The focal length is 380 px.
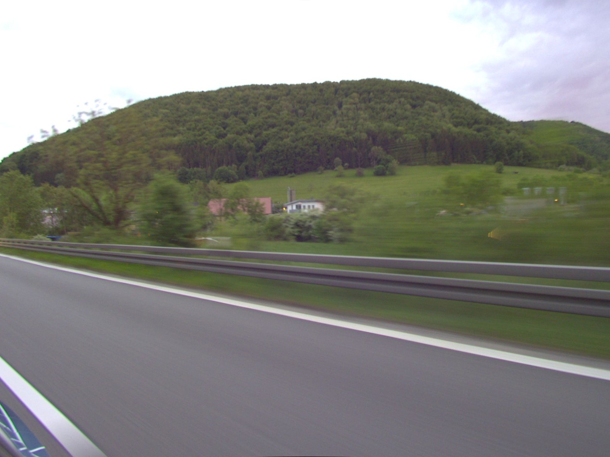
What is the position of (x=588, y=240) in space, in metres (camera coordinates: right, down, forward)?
(5.23, 0.22, 6.98)

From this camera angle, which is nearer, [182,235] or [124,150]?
[182,235]

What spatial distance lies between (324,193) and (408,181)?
214 feet

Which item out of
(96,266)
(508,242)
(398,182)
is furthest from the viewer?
(96,266)

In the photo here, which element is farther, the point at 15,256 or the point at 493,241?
the point at 15,256

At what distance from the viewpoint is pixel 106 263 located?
1493cm

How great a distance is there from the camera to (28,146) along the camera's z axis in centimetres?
2949

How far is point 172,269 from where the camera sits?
11.2m

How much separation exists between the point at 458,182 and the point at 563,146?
50.9 m

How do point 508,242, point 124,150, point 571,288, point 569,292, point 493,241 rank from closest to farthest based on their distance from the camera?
point 569,292, point 571,288, point 508,242, point 493,241, point 124,150

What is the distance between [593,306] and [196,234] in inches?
904

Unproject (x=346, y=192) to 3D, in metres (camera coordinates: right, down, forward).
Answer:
(8.21, -6.90, 74.30)

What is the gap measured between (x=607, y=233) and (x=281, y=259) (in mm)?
6576

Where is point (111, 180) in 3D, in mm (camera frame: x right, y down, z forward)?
(-17836, -4322, 35235)

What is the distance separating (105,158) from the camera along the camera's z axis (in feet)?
114

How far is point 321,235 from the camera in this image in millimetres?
75530

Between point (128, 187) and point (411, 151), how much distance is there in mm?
33681

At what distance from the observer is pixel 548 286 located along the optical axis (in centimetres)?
476

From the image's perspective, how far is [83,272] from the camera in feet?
47.4

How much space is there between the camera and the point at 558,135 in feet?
43.0

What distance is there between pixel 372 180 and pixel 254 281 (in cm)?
500

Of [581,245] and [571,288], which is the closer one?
[571,288]

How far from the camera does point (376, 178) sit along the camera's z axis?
1188 cm
